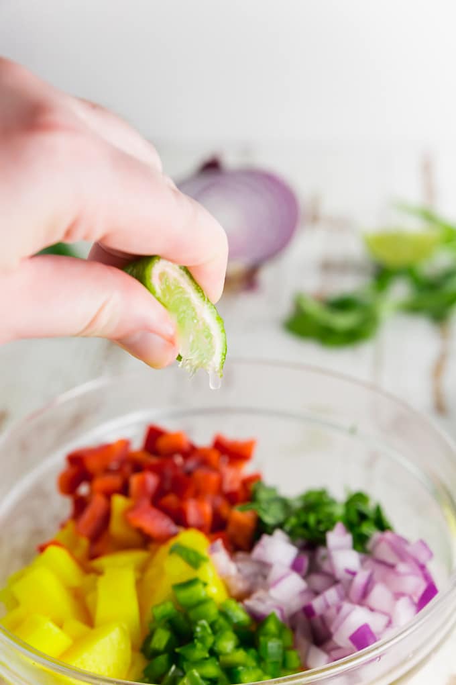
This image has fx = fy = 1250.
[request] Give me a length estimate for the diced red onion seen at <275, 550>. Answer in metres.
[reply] 0.016 m
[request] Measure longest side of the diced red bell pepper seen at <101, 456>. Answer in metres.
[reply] 0.023 m
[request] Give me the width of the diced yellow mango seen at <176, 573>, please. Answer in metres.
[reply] 0.028 m
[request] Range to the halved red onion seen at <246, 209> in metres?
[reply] 0.706 m
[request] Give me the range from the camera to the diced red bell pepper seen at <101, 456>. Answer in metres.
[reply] 0.477 m
